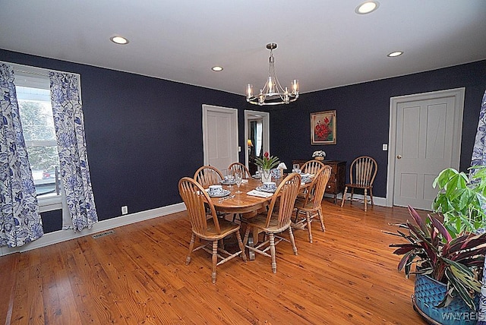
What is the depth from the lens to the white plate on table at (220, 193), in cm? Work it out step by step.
Edges: (207, 193), (230, 192)
Real size across the view ≈ 24.1 cm
Size in the image = √((230 - 207)² + (193 - 192)²) = 23 px
Focal length ≈ 230 px
Distance from the camera = focal length × real size / size in the image = 230 × 24.1 / 23 = 241.0 cm
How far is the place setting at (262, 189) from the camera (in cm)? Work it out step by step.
Edges: (247, 194), (275, 183)
Real size across the view ≈ 33.1 cm
Size in the image = √((275 - 247)² + (194 - 183)²) = 30 px
Distance from the camera = focal length × real size / size in the image = 230 × 33.1 / 30 = 253.8 cm
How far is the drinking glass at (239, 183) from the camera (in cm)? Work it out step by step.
Edges: (238, 172), (238, 193)
Real size across the view ≈ 27.0 cm
Size in the image = 193 - 172 = 21 px
Distance from the camera = focal length × real size / size in the image = 230 × 27.0 / 21 = 295.7 cm
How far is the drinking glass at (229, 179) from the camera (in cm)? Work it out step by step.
Edges: (231, 170), (228, 187)
Real size across the view ≈ 22.8 cm
Size in the image = √((231 - 228)² + (187 - 170)²) = 17 px
Distance from the camera = focal length × real size / size in the image = 230 × 22.8 / 17 = 308.5 cm
